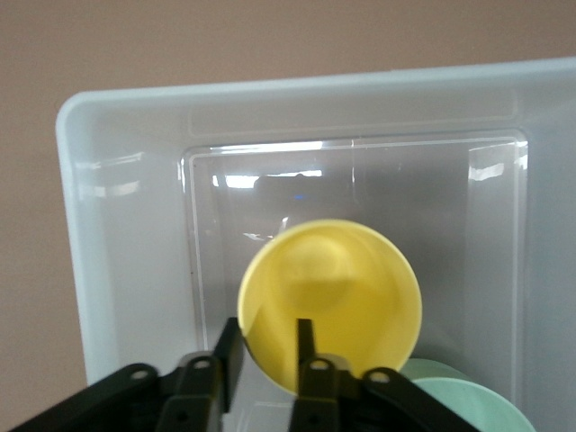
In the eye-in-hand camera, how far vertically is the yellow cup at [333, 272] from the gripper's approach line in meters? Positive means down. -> -0.027
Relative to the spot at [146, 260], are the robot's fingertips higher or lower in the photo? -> lower
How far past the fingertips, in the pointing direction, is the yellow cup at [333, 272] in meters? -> 0.046
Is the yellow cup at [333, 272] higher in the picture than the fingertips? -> yes
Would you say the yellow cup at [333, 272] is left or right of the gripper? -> right
